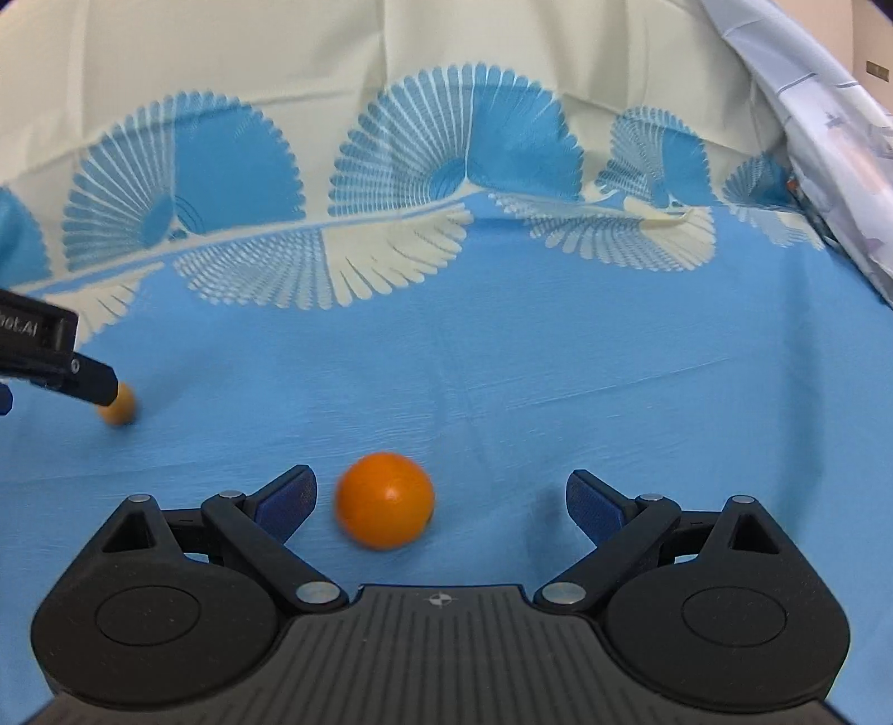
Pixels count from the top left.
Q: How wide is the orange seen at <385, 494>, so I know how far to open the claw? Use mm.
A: Width-wise, the orange seen at <385, 494> comes in at 35 mm.
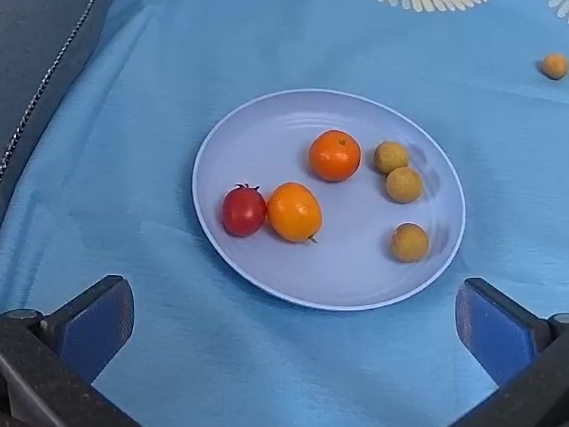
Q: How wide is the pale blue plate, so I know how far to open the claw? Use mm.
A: Width-wise, the pale blue plate comes in at 194 mm.
